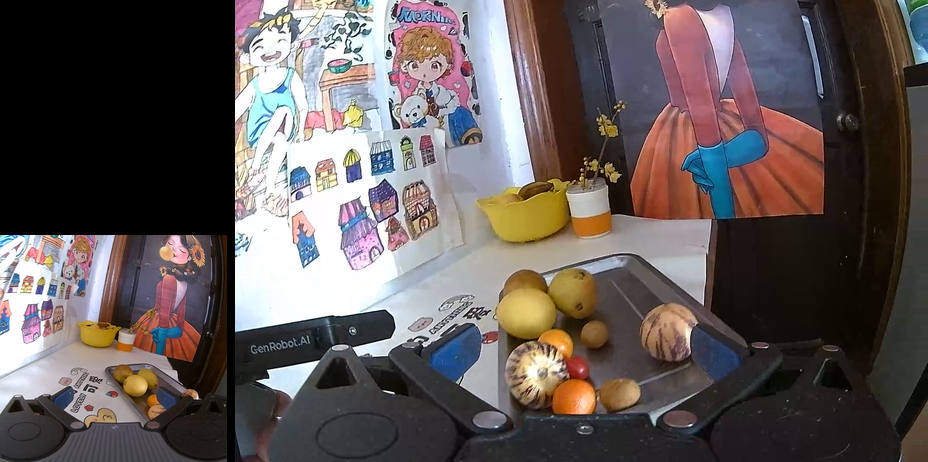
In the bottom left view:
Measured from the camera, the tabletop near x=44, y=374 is 12.1 in away.
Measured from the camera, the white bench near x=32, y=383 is 10.2 in away.
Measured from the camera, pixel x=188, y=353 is 36.4 in away.
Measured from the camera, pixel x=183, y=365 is 37.7 in away.
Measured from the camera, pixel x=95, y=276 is 26.1 in away.
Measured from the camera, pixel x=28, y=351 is 12.3 in away.
